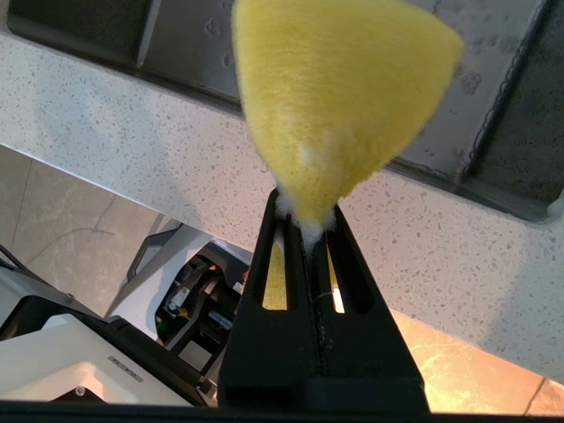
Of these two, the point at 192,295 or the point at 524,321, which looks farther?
the point at 192,295

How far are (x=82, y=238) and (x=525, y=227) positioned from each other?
1.48 metres

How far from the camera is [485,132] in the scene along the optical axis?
476 millimetres

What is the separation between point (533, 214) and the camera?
0.978 ft

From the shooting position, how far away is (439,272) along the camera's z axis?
294 millimetres

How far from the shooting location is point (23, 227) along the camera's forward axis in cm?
145.6

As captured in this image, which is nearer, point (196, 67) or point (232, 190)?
point (232, 190)

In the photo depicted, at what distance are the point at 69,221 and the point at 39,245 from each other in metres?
0.17

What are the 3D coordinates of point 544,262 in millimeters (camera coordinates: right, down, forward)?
(191, 37, 280)

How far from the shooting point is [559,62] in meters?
0.37

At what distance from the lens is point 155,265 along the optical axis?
106.2cm

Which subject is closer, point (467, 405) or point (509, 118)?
point (509, 118)

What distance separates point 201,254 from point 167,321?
225 mm

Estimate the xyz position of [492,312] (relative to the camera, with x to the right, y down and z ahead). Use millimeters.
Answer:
(159, 77, 291)

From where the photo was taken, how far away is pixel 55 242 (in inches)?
56.43

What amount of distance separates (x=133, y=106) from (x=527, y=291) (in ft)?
1.15

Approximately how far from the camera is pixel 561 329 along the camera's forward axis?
0.928 feet

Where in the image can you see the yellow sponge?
[341,88]
